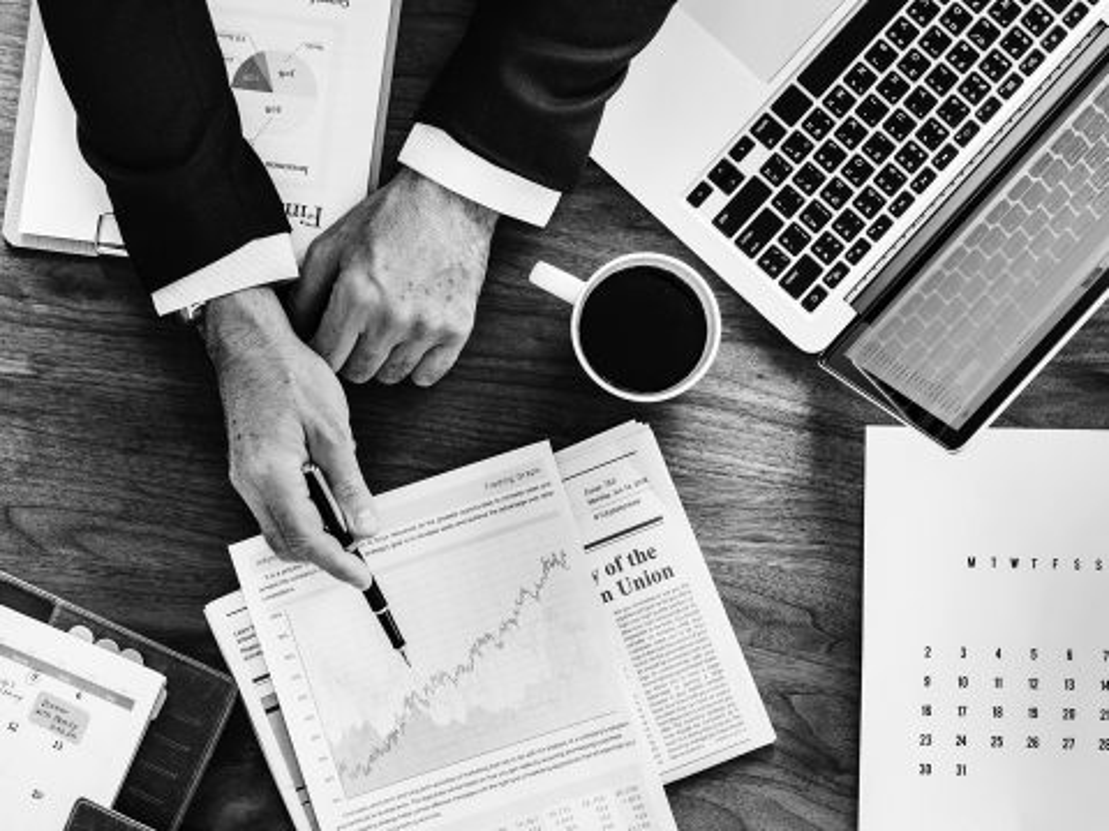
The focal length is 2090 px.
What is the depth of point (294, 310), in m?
1.258
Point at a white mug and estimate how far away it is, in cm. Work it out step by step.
Position in the image: (620, 264)
Opposite edges: (532, 271), (717, 352)
Span in pixels = sqrt((717 - 532)^2 + (352 - 271)^2) = 202 px
Physical span ≈ 11.9 cm
Depth = focal length * physical span / span in pixels = 2090 * 11.9 / 202 = 123.1 cm
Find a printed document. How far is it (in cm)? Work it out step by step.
Position in the image: (664, 603)
Opposite edges: (599, 437), (719, 760)
Span in pixels = sqrt((719 - 599)^2 + (760 - 437)^2) = 345 px
Physical span ≈ 21.0 cm
Depth = focal length * physical span / span in pixels = 2090 * 21.0 / 345 = 127.2 cm
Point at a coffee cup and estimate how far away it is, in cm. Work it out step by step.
Position in the image: (638, 324)
Opposite edges: (532, 268), (712, 361)
Span in pixels = sqrt((712 - 532)^2 + (361 - 268)^2) = 203 px
Physical span ≈ 12.0 cm
Depth = focal length * physical span / span in pixels = 2090 * 12.0 / 203 = 123.5 cm
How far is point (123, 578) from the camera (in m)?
1.268
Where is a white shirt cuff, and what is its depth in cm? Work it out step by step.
Position in the image: (477, 176)
Opposite edges: (405, 141), (551, 213)
Span in pixels = sqrt((551 - 405)^2 + (213 - 141)^2) = 163 px
Physical span ≈ 9.6 cm
Depth = focal length * physical span / span in pixels = 2090 * 9.6 / 163 = 123.1 cm
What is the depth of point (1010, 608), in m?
1.267
